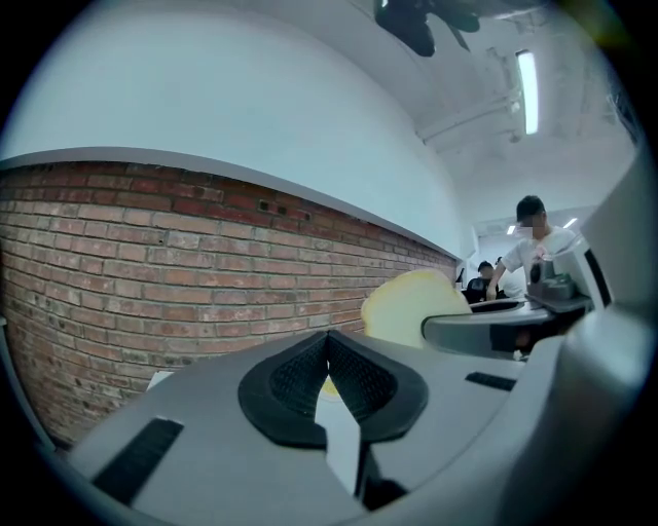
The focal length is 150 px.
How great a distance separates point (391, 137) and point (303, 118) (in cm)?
83.2

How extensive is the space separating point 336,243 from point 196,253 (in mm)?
577

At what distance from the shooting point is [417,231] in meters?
1.045

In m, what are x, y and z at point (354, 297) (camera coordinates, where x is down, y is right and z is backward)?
(0.198, 0.137, -0.803)

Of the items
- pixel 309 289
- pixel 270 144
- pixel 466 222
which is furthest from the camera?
pixel 466 222

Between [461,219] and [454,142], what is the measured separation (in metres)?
1.457

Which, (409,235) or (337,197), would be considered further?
(409,235)

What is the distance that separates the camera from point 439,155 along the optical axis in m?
2.052

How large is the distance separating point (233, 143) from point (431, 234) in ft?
4.907

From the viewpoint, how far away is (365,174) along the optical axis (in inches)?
28.18

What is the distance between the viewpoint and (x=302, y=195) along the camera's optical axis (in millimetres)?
582

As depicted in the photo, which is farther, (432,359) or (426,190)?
(426,190)

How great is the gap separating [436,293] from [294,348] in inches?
5.45

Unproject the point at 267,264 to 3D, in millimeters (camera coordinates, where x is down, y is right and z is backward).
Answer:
(16, -225, -557)

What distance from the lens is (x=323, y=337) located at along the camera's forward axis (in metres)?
0.098

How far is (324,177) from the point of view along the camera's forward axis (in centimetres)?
55.9

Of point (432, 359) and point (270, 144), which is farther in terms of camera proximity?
point (270, 144)

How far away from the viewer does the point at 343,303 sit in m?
0.759

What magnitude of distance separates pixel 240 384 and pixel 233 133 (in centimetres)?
60.3

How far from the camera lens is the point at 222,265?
0.464 metres

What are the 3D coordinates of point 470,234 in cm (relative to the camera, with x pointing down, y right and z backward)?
(-49.6, 276.2, -238.1)

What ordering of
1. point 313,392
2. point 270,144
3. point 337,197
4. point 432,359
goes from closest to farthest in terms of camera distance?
point 432,359 < point 313,392 < point 270,144 < point 337,197

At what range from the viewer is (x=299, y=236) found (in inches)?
25.16
